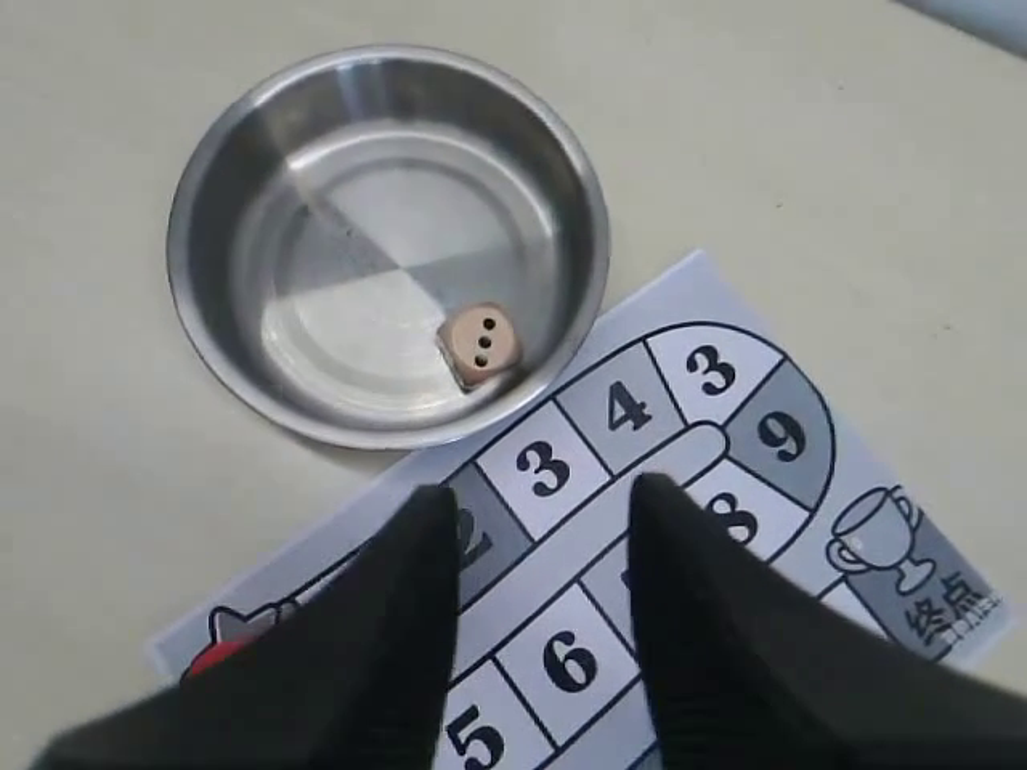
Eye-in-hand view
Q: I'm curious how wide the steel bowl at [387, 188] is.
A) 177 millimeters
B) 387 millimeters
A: A) 177 millimeters
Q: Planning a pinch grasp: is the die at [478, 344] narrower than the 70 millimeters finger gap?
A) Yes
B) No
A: A) Yes
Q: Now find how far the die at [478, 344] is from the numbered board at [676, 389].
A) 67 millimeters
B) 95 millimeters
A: B) 95 millimeters
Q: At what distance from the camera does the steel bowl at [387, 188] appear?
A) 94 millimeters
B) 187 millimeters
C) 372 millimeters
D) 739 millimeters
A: C) 372 millimeters
